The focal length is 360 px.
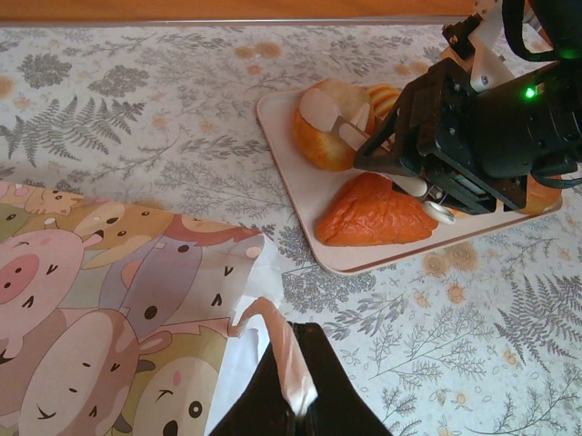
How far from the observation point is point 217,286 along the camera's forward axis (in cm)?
16.9

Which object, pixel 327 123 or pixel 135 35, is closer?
pixel 327 123

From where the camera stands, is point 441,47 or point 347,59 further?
point 441,47

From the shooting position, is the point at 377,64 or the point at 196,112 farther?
the point at 377,64

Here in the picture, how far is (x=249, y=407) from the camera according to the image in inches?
2.24

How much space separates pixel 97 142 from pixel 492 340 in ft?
1.601

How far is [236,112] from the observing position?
466 millimetres

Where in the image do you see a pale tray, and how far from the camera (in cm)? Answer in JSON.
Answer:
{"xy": [305, 185], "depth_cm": 42.5}

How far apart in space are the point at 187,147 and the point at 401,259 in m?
0.280

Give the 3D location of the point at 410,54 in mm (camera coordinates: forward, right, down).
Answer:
(609, 206, -281)

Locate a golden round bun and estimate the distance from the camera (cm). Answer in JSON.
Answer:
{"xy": [323, 140], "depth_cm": 37.7}

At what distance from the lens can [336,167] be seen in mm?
397

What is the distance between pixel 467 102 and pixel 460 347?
261 mm

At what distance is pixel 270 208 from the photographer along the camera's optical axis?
0.404 meters

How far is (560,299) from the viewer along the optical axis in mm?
417

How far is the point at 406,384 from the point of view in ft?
1.101

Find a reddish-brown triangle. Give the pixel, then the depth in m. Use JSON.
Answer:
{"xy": [373, 216], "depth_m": 0.372}

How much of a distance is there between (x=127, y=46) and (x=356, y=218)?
1.304 feet

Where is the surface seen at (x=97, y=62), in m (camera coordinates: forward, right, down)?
(0.463, -0.256, -0.205)

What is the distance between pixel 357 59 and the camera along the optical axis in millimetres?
574
